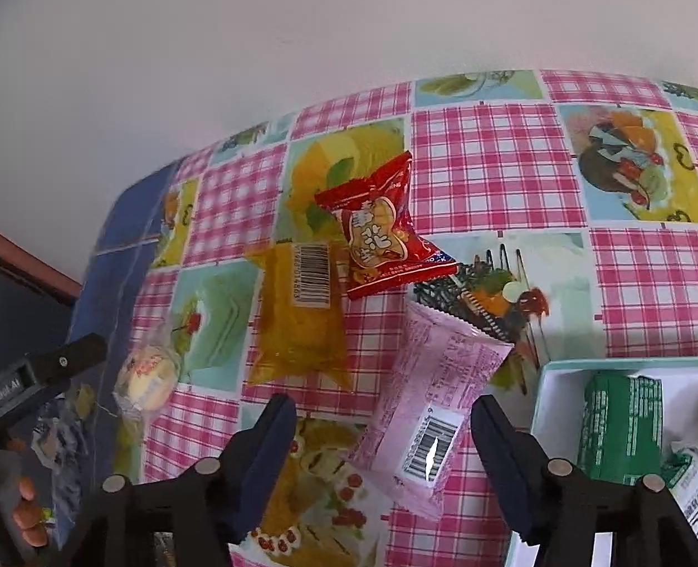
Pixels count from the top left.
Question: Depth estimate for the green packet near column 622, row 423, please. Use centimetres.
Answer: Somewhere near 11.2 cm.

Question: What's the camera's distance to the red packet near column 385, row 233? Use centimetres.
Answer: Roughly 18.9 cm from the viewpoint.

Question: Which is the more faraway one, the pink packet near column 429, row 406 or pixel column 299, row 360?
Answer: Pixel column 299, row 360 lies farther out.

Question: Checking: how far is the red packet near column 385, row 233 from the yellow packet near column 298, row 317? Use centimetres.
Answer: Approximately 6.9 cm.

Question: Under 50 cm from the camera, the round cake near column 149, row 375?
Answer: yes

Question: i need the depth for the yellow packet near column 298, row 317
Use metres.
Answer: About 0.195 m from the camera.

